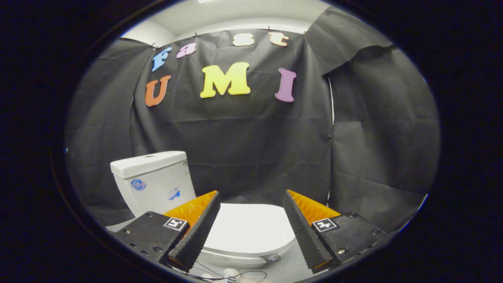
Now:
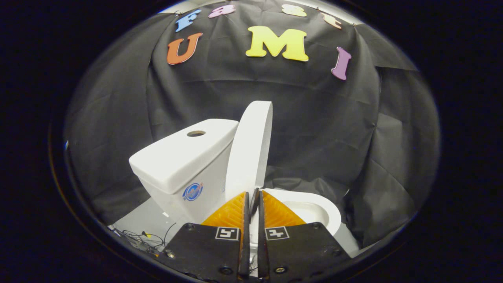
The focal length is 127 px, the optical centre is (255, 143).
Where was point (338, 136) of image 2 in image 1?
[298, 157]
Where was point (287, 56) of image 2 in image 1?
[232, 91]
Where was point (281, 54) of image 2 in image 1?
[227, 91]
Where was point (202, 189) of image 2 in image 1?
[146, 186]
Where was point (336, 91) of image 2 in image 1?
[286, 114]
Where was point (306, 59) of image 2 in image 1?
[248, 91]
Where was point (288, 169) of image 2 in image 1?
[257, 197]
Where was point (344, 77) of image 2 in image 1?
[291, 98]
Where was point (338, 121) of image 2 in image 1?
[293, 143]
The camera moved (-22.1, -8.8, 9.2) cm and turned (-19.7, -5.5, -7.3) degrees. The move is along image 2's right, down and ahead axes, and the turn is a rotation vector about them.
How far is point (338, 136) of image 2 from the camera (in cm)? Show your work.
Match in image 1: (298, 157)
Lens distortion: too large to triangulate
Estimated depth ≈ 85.1 cm
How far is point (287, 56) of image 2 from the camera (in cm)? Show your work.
Match in image 1: (232, 91)
Lens distortion: too large to triangulate
Estimated depth ≈ 60.0 cm
